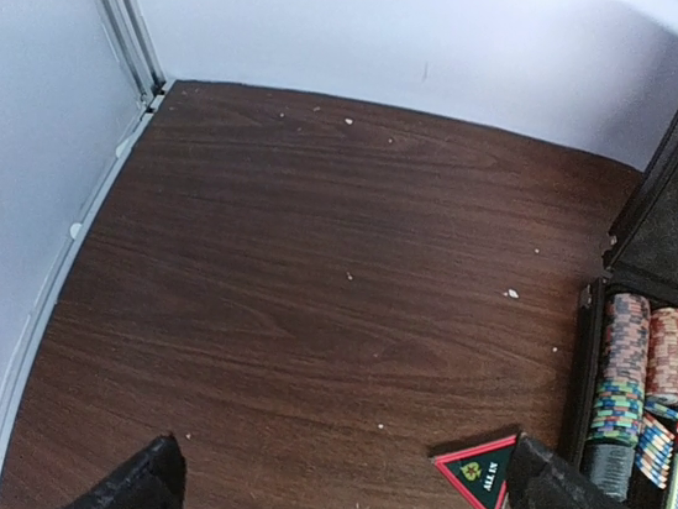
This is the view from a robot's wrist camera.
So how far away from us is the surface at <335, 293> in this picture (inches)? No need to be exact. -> 12 inches.
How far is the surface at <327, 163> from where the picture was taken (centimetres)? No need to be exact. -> 36 centimetres.
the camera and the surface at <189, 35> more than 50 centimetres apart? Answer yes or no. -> No.
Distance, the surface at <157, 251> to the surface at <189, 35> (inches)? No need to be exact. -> 9 inches.
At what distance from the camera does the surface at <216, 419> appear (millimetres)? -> 261 millimetres.
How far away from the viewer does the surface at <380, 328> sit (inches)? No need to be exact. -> 12 inches.
